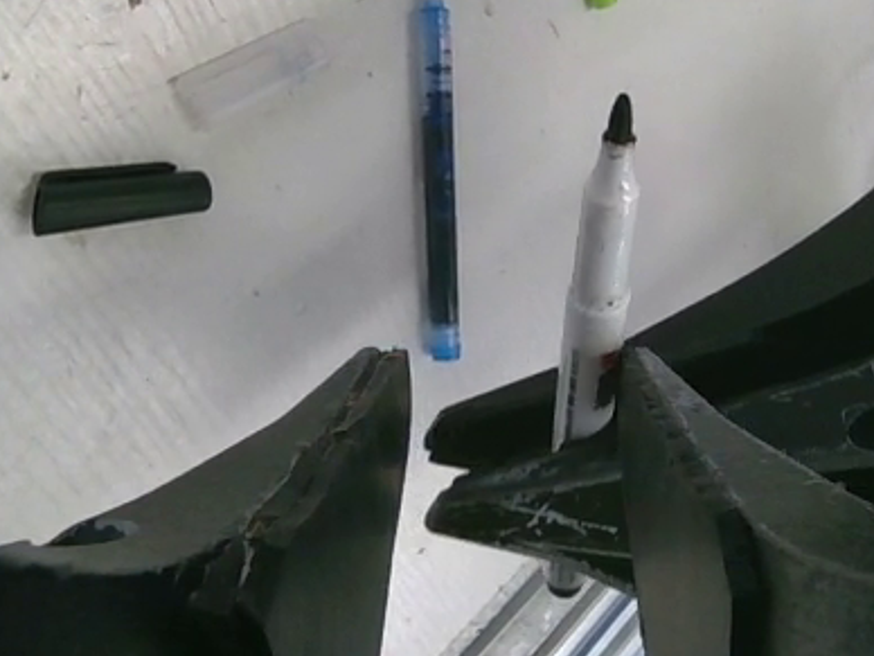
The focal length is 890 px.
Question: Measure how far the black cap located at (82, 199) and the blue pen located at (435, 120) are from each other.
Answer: Best guess: 106 mm.

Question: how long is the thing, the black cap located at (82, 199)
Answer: I make the black cap located at (82, 199) about 41 mm.

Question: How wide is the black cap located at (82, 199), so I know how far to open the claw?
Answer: Something like 13 mm.

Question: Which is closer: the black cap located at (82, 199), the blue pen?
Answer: The closer one is the black cap.

